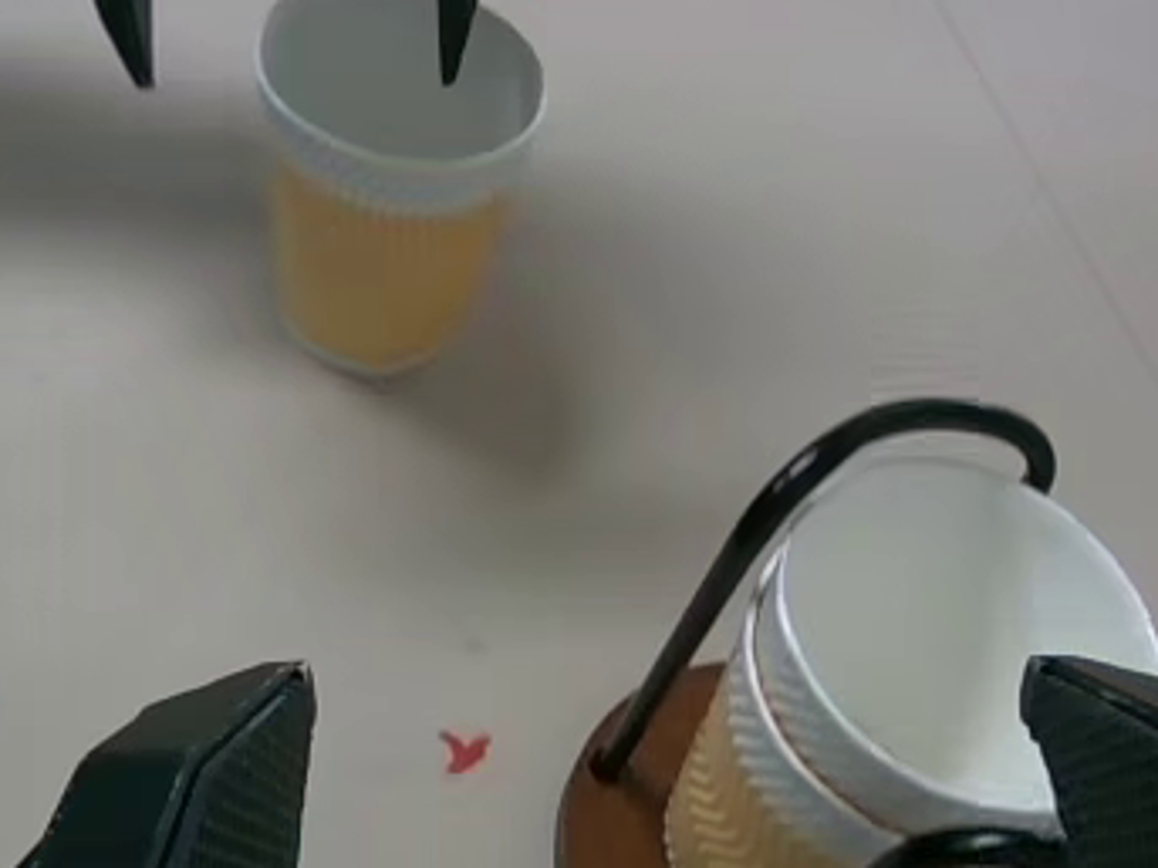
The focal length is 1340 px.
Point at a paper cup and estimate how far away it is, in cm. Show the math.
Location: (362, 275)
Edges: (278, 173), (518, 173)
Apparent size = 518 - 278 = 240 px
Real size ~ 5.7 cm
Depth = focal length * real size / apparent size = 1340 * 5.7 / 240 = 31.8 cm
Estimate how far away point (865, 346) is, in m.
0.43
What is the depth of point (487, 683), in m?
0.34
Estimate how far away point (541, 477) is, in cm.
37.3
